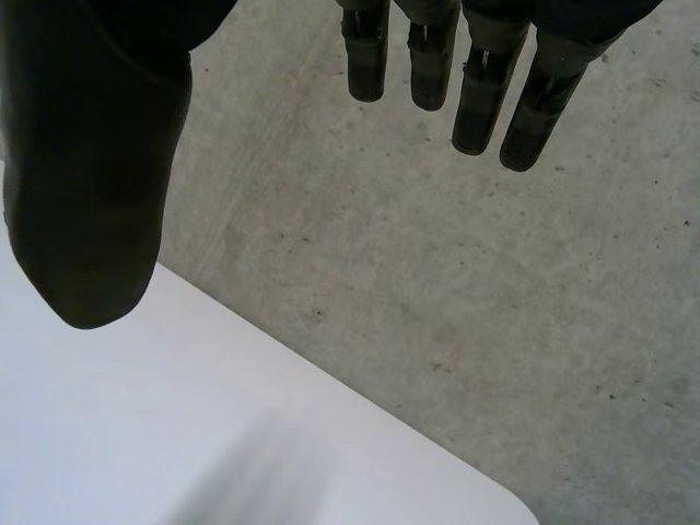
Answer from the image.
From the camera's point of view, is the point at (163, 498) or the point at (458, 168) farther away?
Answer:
the point at (458, 168)
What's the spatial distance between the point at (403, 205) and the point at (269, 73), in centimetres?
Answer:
roughly 28.7 cm
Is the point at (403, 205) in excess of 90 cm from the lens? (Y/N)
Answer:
N
